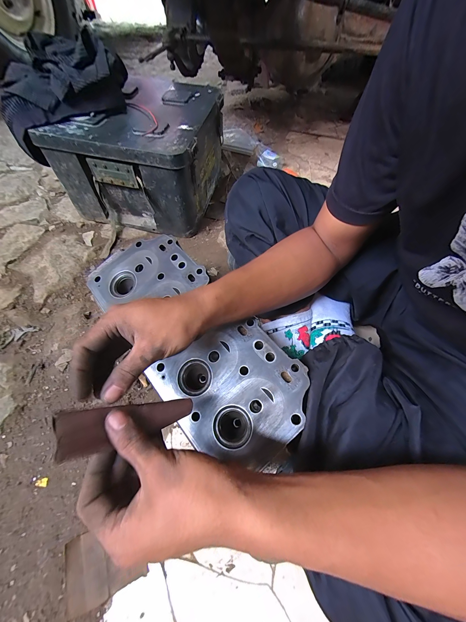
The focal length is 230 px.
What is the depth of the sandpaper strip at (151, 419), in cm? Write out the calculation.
Opposite edges: (53, 430), (189, 414)
Actual span ≈ 12.6 cm
Apparent span = √((189 − 53)² + (430 − 414)²) = 137 px
Depth = focal length × actual span ÷ apparent span = 230 × 12.6 ÷ 137 = 21.2 cm
